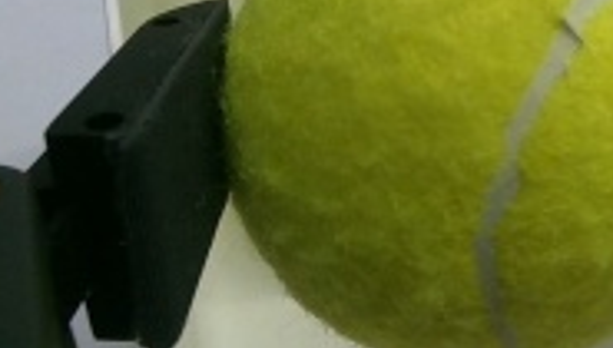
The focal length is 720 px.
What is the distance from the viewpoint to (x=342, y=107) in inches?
2.60

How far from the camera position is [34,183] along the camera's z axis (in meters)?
0.081

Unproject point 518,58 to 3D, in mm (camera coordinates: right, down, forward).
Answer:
(19, -10, 61)

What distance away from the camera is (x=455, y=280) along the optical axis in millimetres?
67

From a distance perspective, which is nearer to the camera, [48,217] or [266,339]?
[48,217]

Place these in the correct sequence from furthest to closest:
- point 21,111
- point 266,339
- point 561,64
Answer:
1. point 21,111
2. point 266,339
3. point 561,64

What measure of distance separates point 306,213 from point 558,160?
0.025 metres

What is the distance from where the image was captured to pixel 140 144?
0.074 meters

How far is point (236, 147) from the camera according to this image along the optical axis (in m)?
0.081

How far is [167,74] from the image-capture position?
82 mm

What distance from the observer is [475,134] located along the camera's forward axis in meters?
0.062

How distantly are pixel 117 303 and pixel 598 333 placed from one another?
0.169ft

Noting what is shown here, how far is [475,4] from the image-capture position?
62mm

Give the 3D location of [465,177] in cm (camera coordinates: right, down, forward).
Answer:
(1.4, 0.0, 6.3)

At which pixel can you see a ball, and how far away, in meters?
[478,104], 0.061 meters

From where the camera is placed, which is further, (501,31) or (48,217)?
(48,217)

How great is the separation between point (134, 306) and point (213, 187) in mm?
18

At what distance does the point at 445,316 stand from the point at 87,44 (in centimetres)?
27.2
